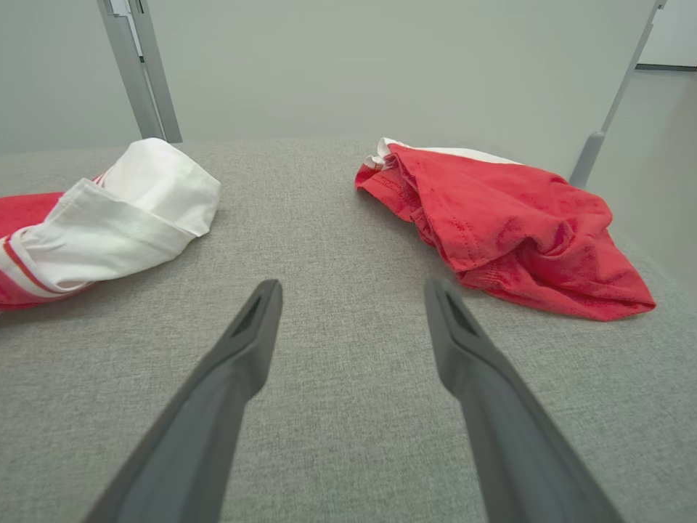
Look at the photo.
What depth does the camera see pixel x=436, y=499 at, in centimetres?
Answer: approx. 14.8 centimetres
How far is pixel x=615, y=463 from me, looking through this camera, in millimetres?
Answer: approx. 161 millimetres
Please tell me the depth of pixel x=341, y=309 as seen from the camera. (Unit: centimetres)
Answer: approx. 21.3 centimetres
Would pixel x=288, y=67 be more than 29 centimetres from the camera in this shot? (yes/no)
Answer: yes
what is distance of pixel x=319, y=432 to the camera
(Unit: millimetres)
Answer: approx. 163 millimetres
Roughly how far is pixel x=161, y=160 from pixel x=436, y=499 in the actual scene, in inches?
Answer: approx. 9.9 inches
